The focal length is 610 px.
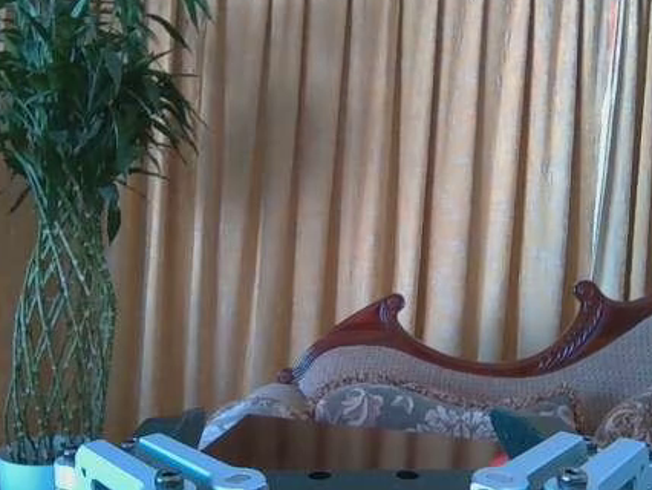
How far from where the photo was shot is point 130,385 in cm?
248.8

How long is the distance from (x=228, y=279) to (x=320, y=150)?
63.7 centimetres

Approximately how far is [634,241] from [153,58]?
1.798m

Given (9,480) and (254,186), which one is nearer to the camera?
(9,480)

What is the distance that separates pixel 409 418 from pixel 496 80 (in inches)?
55.02

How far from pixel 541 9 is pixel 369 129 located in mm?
764

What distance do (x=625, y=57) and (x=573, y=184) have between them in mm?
492

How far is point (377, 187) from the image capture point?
2.370 meters

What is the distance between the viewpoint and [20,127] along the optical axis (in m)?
1.754

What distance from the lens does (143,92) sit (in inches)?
71.44

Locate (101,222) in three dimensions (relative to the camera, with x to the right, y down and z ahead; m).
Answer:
(-0.733, -0.072, 1.966)

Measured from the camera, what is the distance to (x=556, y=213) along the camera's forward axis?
2.225 m

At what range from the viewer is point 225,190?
2465mm

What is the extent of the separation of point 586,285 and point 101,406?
1532 millimetres

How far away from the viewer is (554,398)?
1549 mm

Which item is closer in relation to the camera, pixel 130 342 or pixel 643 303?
pixel 643 303

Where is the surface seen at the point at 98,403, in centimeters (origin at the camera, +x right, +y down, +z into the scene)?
(-71.6, 49.9, 186.0)

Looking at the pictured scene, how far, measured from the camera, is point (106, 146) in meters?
1.795

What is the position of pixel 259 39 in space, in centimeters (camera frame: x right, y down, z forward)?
(-26.7, -82.4, 246.0)

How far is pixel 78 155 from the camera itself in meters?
1.772

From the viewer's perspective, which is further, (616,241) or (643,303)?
(616,241)
